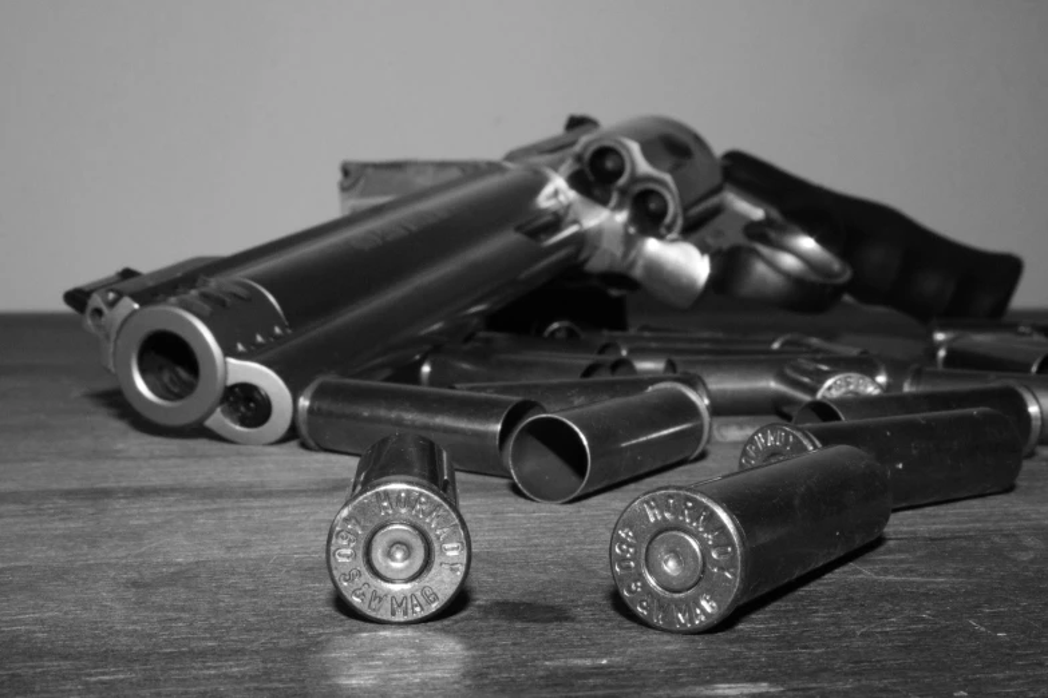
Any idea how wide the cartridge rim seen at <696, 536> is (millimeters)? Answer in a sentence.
To grasp the cartridge rim seen at <696, 536>, the gripper must open about 14 millimeters.
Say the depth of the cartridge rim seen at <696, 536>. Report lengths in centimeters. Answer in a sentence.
The cartridge rim seen at <696, 536> sits 16.8 centimeters from the camera.
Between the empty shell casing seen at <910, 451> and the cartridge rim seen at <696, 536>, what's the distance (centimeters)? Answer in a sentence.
Measured point to point, the empty shell casing seen at <910, 451> and the cartridge rim seen at <696, 536> are 4.5 centimeters apart.
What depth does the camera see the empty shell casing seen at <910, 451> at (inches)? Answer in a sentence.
The range from the camera to the empty shell casing seen at <910, 451> is 8.0 inches.
